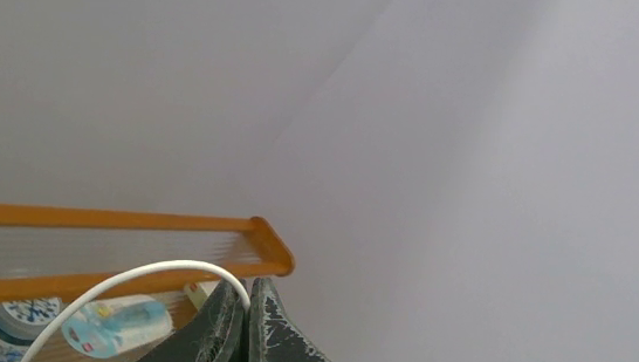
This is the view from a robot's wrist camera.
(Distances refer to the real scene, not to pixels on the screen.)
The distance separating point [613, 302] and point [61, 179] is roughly 77.3 cm.
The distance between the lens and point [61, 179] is 62.1 cm.
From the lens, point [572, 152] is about 77.0 cm away.
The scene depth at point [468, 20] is 84.2 cm.
